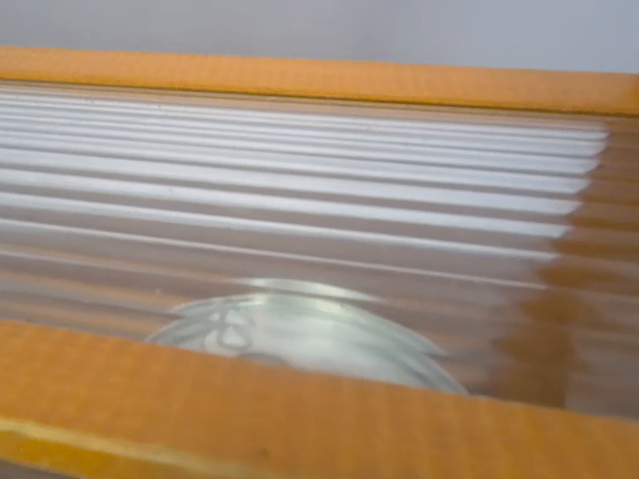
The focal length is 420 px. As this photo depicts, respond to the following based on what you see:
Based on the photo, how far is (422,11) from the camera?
32.9 centimetres

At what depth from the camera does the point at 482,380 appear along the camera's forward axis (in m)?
0.090

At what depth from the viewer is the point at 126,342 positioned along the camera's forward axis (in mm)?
62

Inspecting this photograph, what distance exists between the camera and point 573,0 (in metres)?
0.337

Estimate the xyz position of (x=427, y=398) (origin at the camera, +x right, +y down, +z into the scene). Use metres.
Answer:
(0.014, 0.020, 0.060)

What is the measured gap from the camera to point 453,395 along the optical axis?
6.0cm

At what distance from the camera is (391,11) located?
0.327m

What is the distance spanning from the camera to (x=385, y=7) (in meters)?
0.325

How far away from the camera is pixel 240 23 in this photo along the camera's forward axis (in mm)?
320

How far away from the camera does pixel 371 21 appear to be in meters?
0.329
